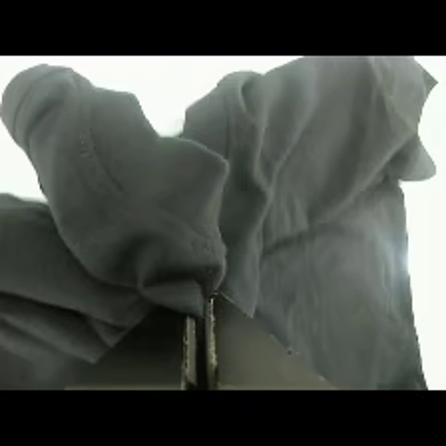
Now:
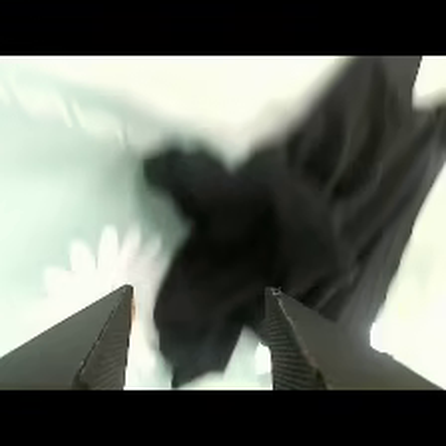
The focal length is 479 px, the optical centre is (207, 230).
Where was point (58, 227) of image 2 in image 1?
out of view
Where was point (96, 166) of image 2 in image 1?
out of view
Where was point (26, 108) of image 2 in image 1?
out of view
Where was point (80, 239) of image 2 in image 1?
out of view
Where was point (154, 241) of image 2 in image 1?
out of view
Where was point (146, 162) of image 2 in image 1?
out of view
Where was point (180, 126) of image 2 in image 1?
out of view
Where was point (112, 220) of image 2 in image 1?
out of view
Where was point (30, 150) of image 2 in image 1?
out of view
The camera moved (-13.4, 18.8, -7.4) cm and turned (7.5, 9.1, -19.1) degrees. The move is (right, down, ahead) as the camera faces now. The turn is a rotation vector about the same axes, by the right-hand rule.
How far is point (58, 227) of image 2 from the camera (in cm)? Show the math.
Match in image 1: out of view, so can't triangulate
Depth ≈ 25.5 cm
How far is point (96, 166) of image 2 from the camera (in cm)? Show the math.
Match in image 1: out of view, so can't triangulate
Depth ≈ 26.3 cm
